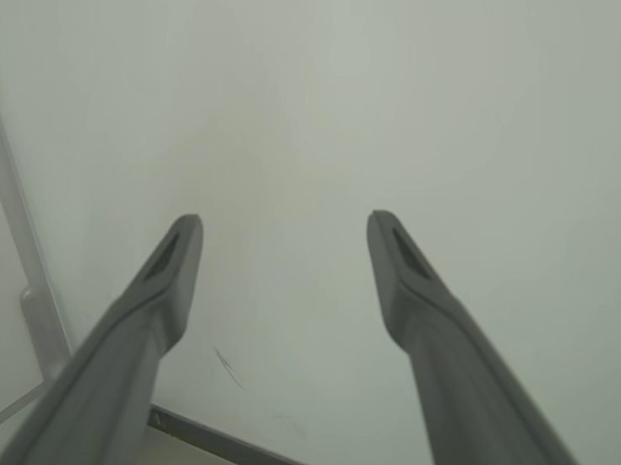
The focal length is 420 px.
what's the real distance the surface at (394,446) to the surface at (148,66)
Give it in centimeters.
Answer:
Around 47.9 centimeters.
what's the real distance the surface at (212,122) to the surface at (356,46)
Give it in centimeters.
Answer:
Around 16.1 centimeters.
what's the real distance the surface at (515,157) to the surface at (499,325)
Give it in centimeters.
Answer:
Around 14.1 centimeters.
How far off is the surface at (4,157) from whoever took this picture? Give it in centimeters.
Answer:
Around 56.4 centimeters.
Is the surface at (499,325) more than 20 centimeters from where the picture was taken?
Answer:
yes
